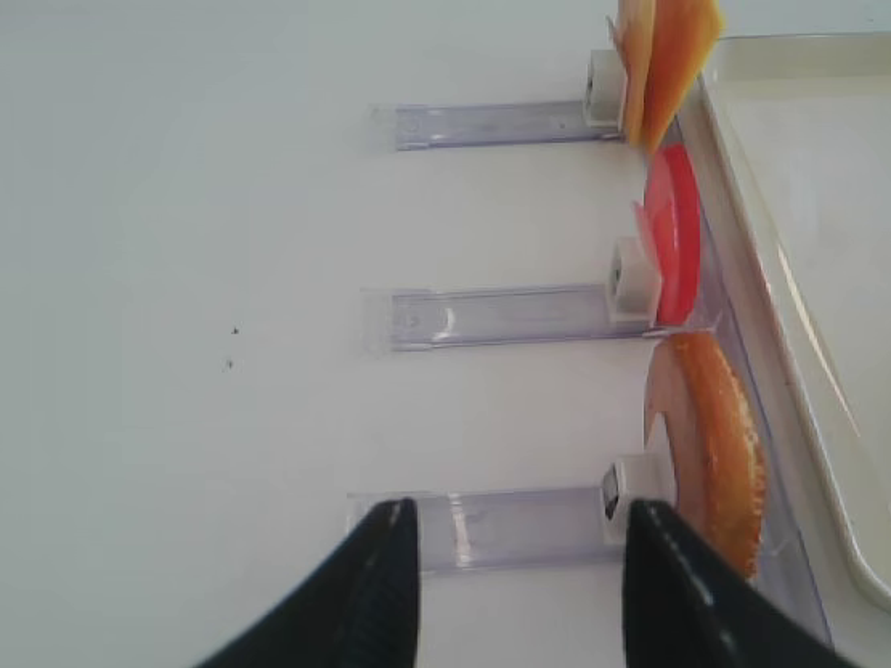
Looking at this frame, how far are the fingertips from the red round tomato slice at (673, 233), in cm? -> 24.0 cm.
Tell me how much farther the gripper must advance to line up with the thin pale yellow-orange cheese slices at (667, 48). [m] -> 0.349 m.
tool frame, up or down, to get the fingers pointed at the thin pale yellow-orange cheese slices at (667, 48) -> Up.
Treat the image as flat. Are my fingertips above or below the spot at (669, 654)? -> Above.
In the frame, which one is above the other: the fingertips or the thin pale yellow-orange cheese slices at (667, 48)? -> The thin pale yellow-orange cheese slices at (667, 48).
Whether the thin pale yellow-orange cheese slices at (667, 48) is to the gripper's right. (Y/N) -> Y.
